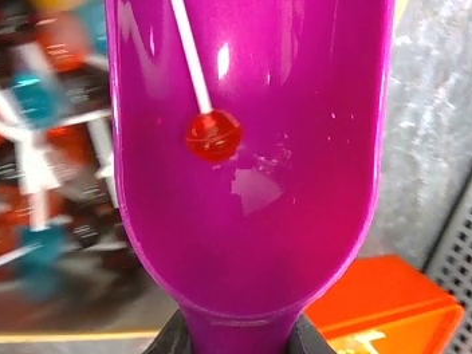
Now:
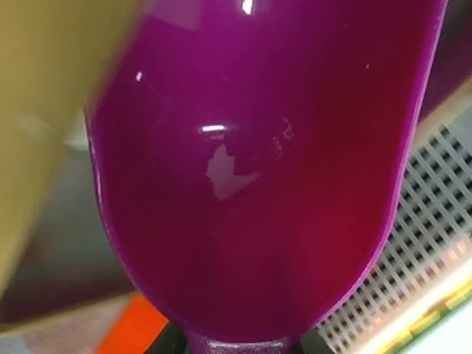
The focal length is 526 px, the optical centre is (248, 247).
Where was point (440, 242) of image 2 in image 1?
out of view
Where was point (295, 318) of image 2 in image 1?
moved
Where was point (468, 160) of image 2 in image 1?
out of view
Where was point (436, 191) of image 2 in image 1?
out of view
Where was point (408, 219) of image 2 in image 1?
out of view
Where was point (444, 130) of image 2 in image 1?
out of view
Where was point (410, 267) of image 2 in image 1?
out of view
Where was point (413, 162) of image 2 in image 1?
out of view
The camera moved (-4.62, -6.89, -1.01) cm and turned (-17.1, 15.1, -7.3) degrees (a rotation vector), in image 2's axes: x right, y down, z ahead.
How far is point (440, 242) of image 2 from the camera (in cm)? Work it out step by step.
In image 1: out of view, so can't triangulate
Depth ≈ 37.3 cm
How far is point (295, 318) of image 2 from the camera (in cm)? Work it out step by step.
In image 1: it moved, so can't triangulate
Depth ≈ 10.9 cm
